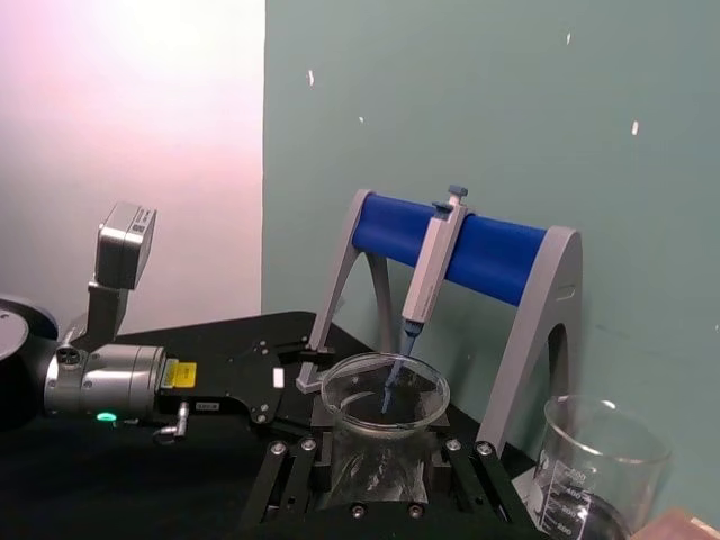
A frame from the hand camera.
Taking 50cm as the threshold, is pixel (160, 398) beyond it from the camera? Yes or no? No
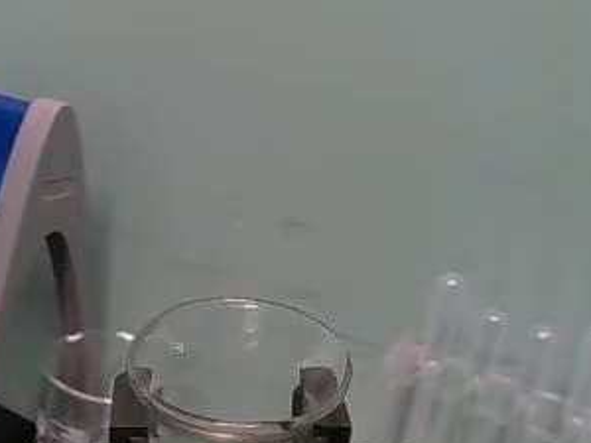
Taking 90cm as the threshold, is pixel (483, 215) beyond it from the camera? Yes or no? No
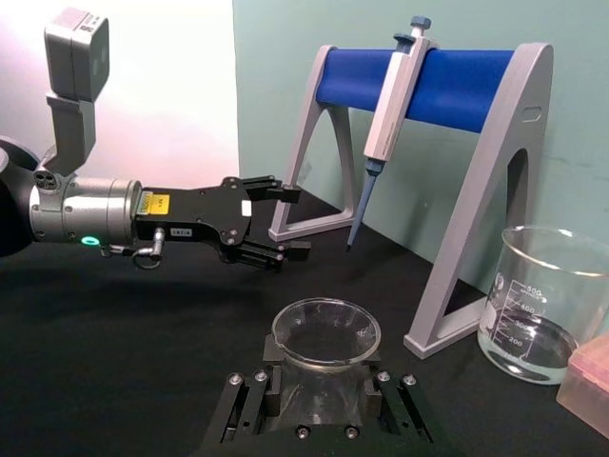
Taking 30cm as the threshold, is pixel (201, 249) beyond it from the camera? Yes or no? Yes
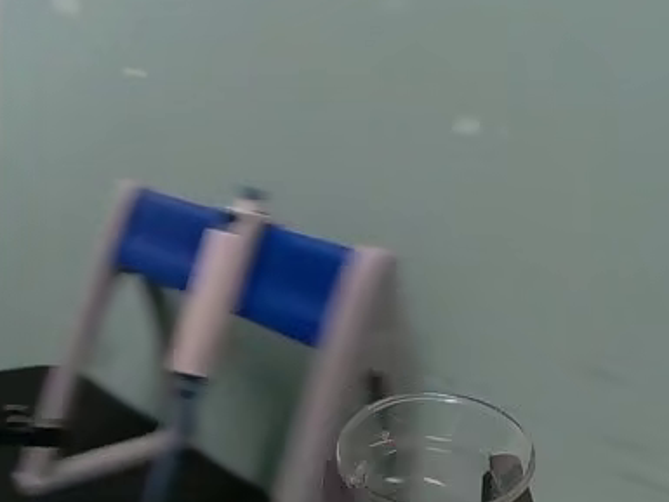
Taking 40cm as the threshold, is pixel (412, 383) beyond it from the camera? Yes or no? Yes
